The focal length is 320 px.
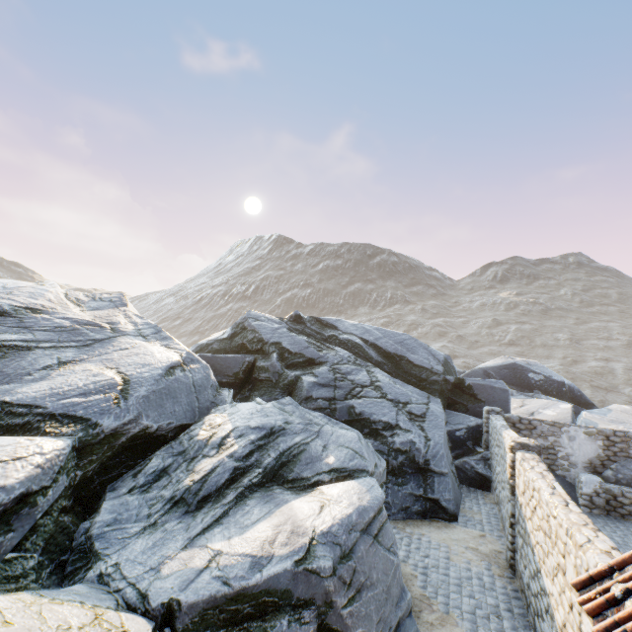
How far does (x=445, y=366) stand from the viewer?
17.9 meters

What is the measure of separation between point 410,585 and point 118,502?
6.77m

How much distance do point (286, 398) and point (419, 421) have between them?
5312 mm

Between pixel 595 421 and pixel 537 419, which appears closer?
pixel 537 419

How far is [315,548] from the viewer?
17.2 ft

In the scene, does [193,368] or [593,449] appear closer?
[193,368]

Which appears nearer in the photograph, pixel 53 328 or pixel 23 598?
pixel 23 598

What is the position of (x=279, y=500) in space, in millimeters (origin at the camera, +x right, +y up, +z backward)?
(-757, -3870, -6641)

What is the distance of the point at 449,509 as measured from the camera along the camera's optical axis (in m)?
10.4

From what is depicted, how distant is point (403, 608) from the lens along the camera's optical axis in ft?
19.4

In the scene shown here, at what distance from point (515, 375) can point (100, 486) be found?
78.3 ft

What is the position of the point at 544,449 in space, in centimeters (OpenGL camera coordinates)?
(941, -551, -1301)

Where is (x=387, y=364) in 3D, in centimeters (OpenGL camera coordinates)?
(375, -256, -1653)

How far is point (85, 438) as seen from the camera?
6297 millimetres

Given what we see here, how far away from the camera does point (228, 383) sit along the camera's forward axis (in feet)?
49.2

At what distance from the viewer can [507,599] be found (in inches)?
277

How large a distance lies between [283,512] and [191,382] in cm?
527

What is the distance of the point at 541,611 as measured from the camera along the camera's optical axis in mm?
5812

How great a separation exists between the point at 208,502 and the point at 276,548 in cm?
208

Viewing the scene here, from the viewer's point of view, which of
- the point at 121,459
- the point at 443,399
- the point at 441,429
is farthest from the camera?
the point at 443,399

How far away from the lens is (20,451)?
201 inches

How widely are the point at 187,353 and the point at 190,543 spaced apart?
20.4 ft

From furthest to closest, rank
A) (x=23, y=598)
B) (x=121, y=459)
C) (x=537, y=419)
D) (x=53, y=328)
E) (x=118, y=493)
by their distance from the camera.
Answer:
(x=537, y=419), (x=53, y=328), (x=121, y=459), (x=118, y=493), (x=23, y=598)
